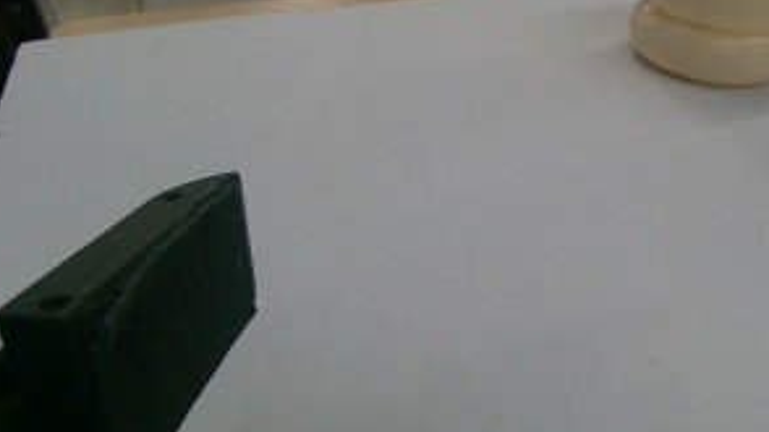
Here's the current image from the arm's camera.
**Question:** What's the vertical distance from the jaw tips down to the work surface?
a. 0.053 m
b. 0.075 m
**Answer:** b

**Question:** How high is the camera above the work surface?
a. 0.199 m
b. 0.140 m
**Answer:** b

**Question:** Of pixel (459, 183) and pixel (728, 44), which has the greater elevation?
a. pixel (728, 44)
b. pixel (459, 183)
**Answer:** a

